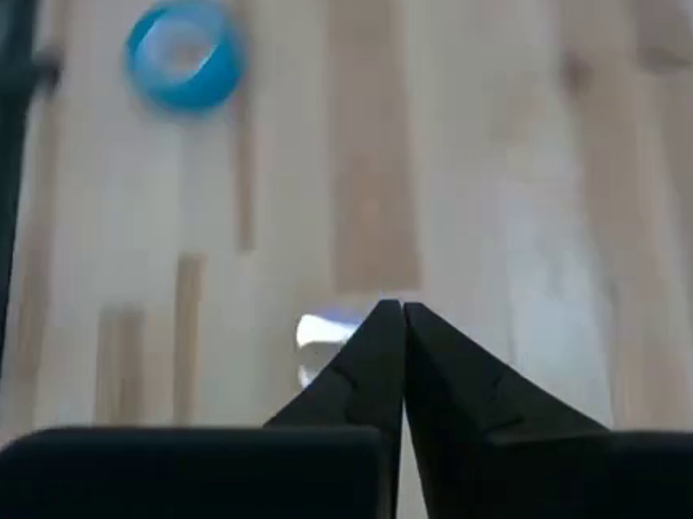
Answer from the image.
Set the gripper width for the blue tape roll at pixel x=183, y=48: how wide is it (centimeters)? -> About 6.3 cm, judging by the image.
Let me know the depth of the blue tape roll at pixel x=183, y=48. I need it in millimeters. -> 294 mm.
